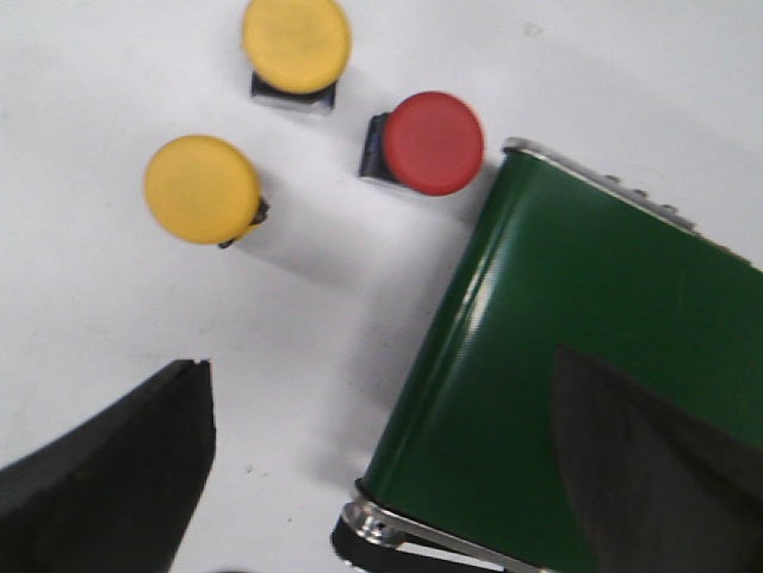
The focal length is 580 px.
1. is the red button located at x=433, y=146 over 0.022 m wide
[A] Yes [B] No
A
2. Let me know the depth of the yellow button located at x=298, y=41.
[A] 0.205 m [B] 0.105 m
A
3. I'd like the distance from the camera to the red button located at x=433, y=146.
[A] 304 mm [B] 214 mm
B
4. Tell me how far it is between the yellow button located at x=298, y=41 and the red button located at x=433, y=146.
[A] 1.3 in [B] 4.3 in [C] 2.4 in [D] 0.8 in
C
